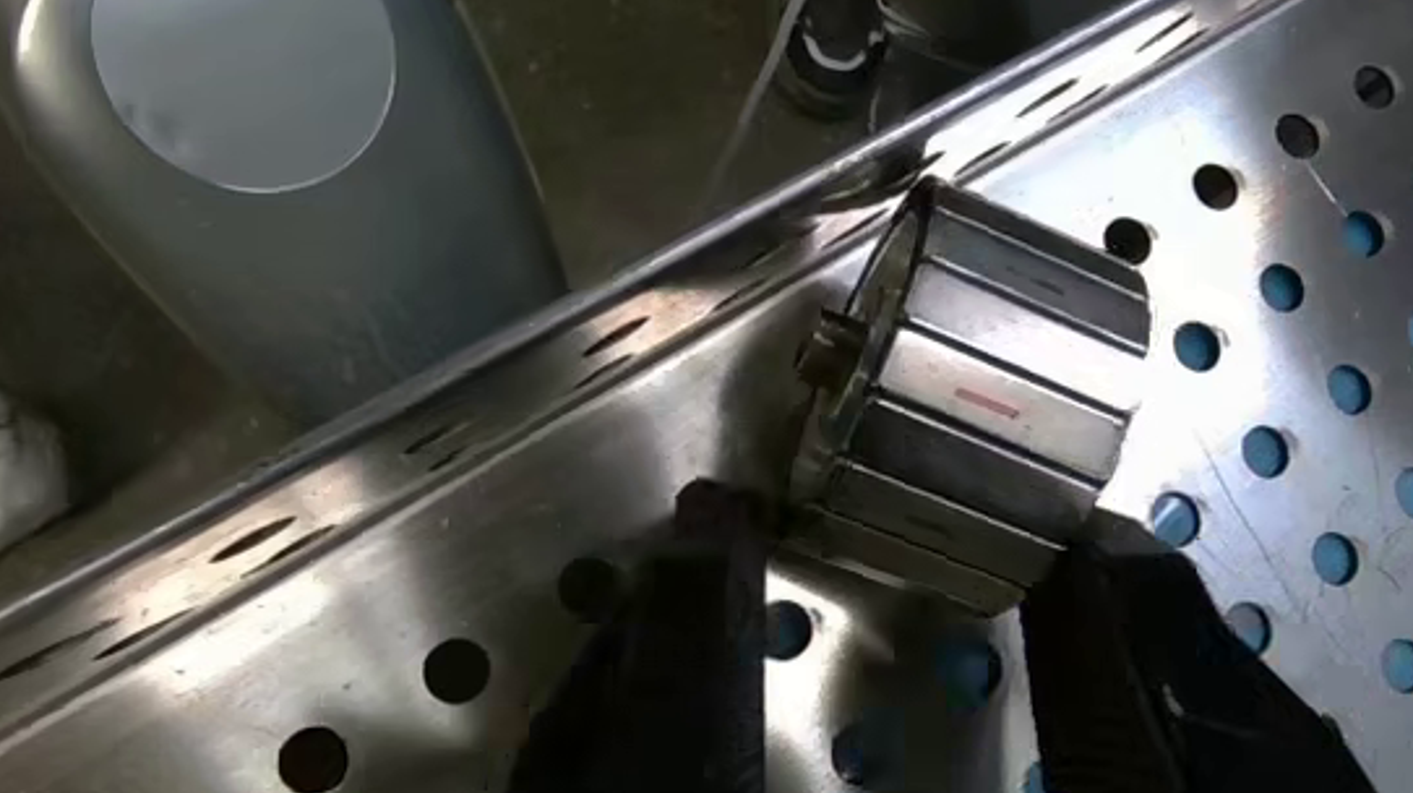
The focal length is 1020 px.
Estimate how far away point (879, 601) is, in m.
0.109
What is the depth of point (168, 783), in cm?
9.5
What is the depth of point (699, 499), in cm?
9.4
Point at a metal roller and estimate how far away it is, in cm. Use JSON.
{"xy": [978, 363], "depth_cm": 8.4}
